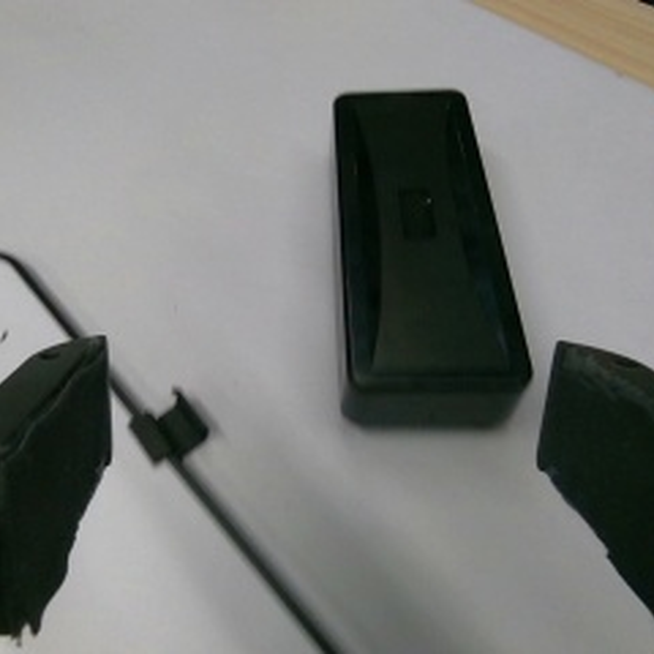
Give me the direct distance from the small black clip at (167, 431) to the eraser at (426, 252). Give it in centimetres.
9.4 cm

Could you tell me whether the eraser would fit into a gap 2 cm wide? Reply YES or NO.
NO

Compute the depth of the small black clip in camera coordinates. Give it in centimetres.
17.7 cm

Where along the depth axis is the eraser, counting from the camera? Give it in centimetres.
17.6 cm

